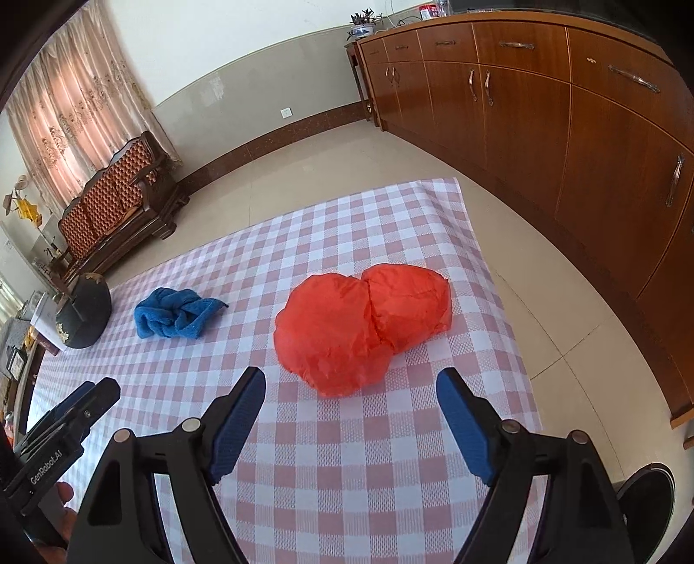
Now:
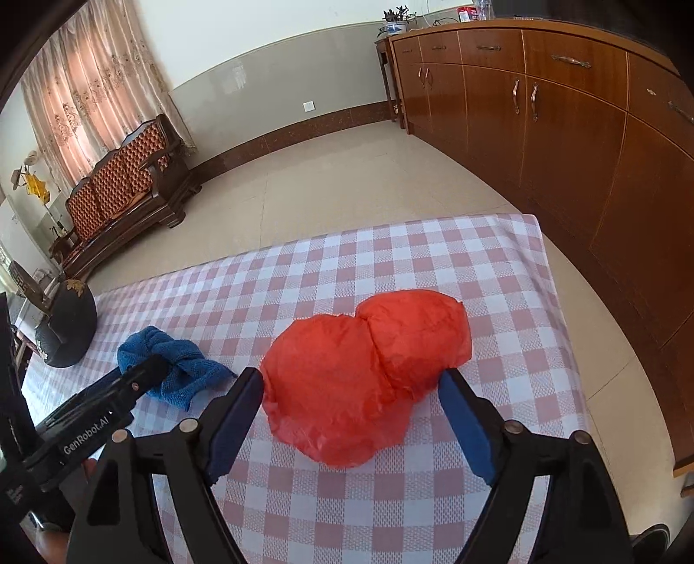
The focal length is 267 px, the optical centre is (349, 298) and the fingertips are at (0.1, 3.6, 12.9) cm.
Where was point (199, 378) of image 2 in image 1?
[202, 312]
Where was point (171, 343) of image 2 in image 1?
[176, 293]
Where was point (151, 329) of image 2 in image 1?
[160, 289]
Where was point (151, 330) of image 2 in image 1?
[160, 289]
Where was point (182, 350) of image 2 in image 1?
[185, 296]
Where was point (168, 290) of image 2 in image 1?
[175, 267]
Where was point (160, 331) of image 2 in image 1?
[167, 288]
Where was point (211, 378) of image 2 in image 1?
[213, 309]
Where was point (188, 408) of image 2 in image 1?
[195, 334]
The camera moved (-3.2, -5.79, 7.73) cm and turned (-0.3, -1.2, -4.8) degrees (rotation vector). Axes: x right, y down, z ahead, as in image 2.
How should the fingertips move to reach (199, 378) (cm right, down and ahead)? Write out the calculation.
Same point in image 1: (202, 312)
Lens distortion: too large to triangulate
Depth ≈ 15.2 cm
Right of the camera ≈ -10.0 cm
Down from the camera ≈ 5.3 cm
Offset = (right, down, depth) - fingertips = (-10.0, 5.3, 15.2) - (0.1, 3.6, 12.9) = (-10.1, 1.7, 2.3) cm
Is that point where the fingertips would close? no
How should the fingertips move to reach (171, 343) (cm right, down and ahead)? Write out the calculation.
Same point in image 1: (176, 293)
Lens distortion: too large to triangulate
Depth ≈ 16.6 cm
Right of the camera ≈ -13.4 cm
Down from the camera ≈ 3.4 cm
Offset = (right, down, depth) - fingertips = (-13.4, 3.4, 16.6) - (0.1, 3.6, 12.9) = (-13.5, -0.2, 3.7) cm
Is that point where the fingertips would close? no
